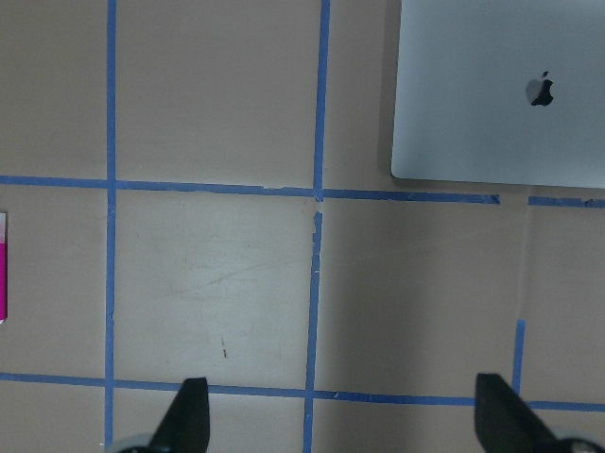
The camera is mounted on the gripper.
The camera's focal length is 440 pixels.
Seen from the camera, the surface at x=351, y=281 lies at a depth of 0.509 m.
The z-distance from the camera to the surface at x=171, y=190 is 0.506 m.
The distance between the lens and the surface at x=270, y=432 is 0.527 m.
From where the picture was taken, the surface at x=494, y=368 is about 0.513 m away.
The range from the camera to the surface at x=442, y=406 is 0.518 m.
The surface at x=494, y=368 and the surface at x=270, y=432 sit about 0.276 m from each other.
